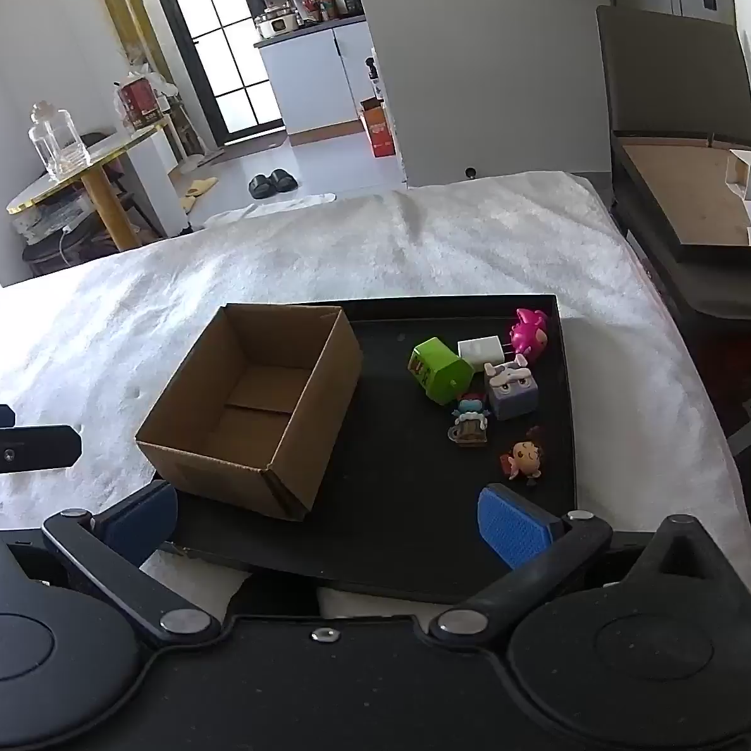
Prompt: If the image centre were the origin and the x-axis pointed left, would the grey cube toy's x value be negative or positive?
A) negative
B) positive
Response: A

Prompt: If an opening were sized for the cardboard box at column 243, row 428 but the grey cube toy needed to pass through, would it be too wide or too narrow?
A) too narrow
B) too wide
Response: B

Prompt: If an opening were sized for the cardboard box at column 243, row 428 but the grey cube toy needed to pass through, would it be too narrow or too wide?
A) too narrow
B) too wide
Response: B

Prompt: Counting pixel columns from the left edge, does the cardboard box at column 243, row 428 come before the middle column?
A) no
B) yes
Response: B

